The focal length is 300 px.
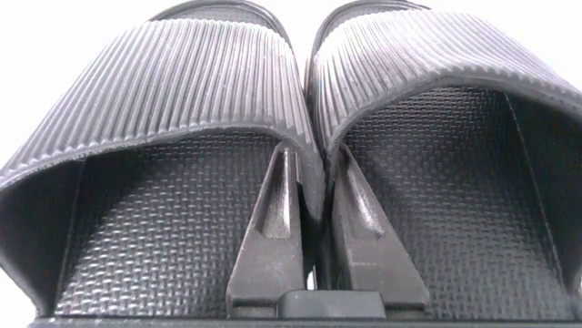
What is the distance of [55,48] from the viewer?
12.37 inches

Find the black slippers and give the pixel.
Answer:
[182, 100]

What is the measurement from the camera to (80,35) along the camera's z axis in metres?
0.295

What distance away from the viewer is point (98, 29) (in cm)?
28.6

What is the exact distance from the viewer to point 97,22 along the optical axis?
0.914 ft
